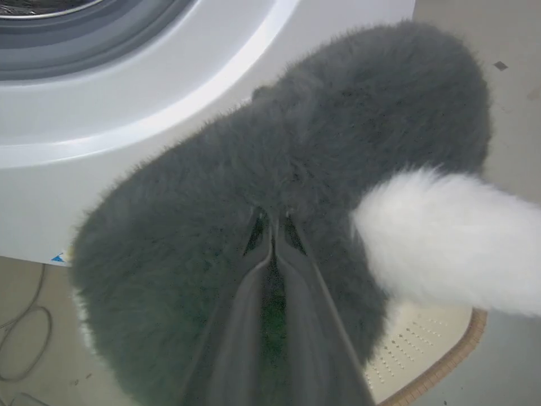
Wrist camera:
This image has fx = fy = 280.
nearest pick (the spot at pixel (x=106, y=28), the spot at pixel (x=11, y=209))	the spot at pixel (x=106, y=28)
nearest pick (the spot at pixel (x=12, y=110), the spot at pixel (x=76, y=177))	the spot at pixel (x=12, y=110)
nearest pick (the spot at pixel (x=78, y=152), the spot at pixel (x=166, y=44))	the spot at pixel (x=166, y=44)
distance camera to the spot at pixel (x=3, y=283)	61.9 centimeters
